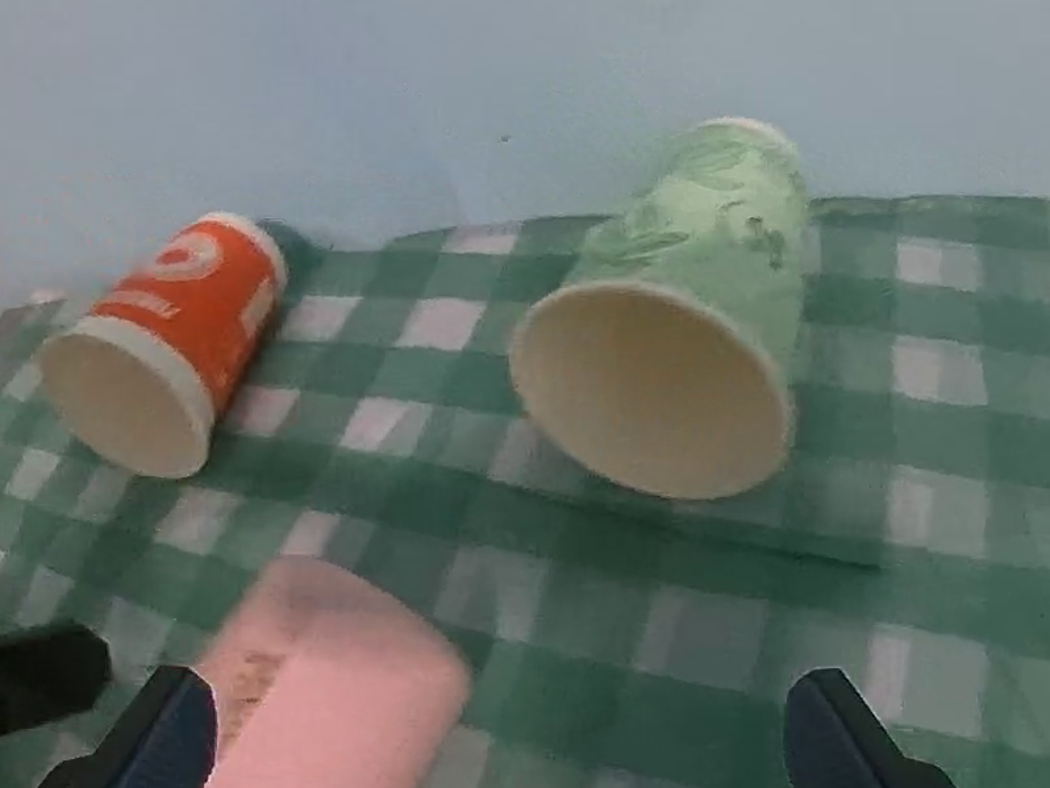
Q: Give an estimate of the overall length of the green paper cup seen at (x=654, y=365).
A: 4.4 inches
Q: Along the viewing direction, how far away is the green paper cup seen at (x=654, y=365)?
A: 9.9 inches
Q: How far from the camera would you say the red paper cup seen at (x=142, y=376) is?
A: 12.0 inches
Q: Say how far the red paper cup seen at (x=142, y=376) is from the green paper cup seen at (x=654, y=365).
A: 7.9 inches
